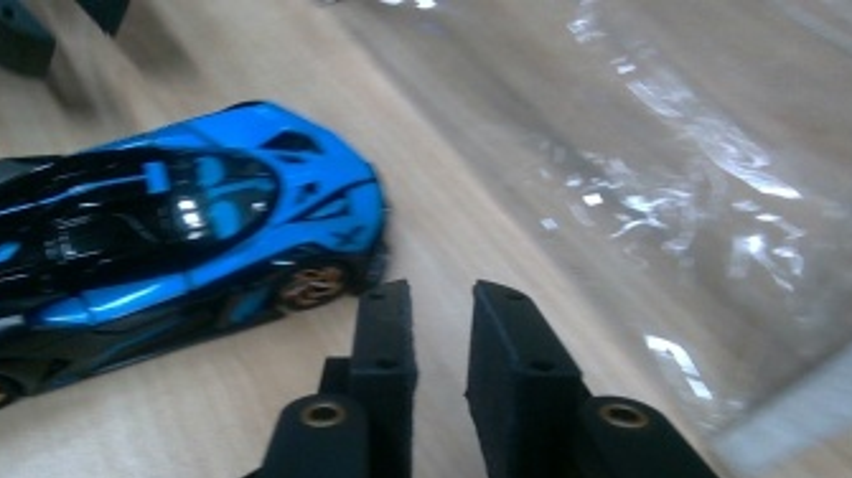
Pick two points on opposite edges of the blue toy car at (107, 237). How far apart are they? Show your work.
Actual size: about 6.0 cm
Edge pixels: (94, 148), (126, 364)
Size in the image = sqrt((126 - 94)^2 + (364 - 148)^2) = 218 px
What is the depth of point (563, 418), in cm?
7.6
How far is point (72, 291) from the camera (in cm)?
13.5
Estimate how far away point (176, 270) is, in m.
0.141
